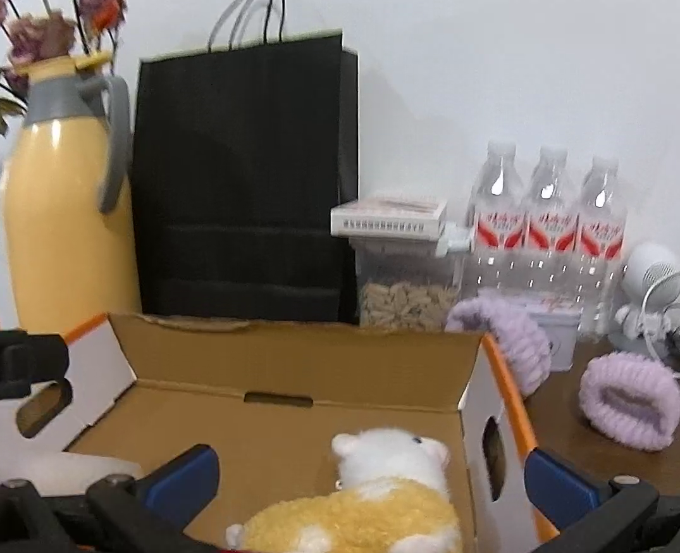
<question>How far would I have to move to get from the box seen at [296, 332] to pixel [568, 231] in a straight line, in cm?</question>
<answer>32.5 cm.</answer>
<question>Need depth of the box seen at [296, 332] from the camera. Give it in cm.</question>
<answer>35.6 cm.</answer>
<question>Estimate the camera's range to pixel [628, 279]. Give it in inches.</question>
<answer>18.9 in.</answer>
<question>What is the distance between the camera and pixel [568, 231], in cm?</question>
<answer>47.9 cm.</answer>
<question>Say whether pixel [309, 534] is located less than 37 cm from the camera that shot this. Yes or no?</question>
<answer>Yes.</answer>
